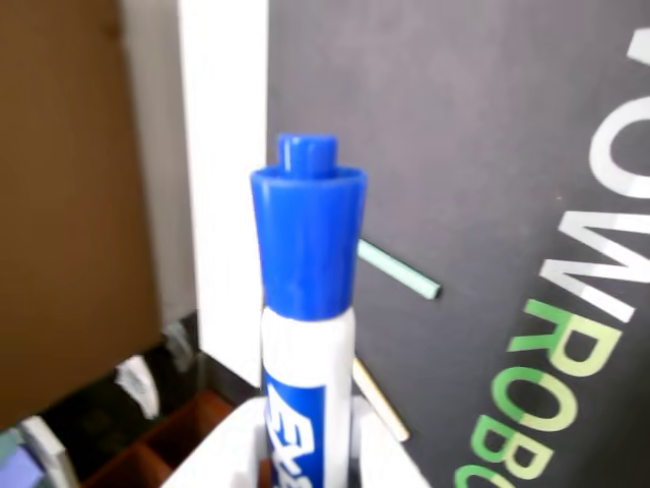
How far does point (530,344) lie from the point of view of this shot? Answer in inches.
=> I'd say 7.3 in.
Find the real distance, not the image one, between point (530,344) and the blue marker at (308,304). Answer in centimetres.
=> Estimated: 16.4 cm.
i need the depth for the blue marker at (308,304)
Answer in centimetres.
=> The blue marker at (308,304) sits about 7.1 cm away.
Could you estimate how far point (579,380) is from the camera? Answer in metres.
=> I'd estimate 0.177 m.
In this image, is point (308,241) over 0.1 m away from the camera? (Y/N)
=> N
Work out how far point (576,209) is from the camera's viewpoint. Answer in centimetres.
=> Close to 15.6 cm.
